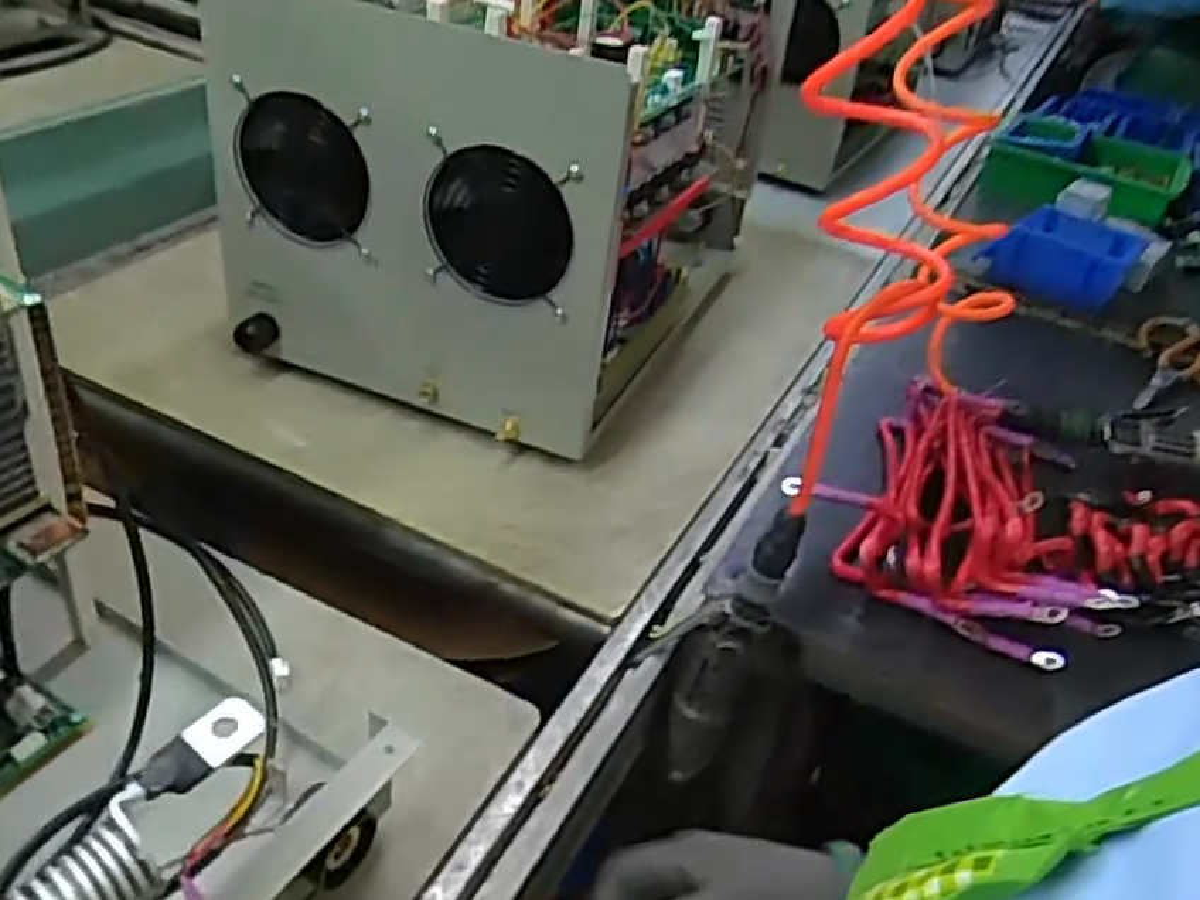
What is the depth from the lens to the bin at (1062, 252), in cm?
115.8
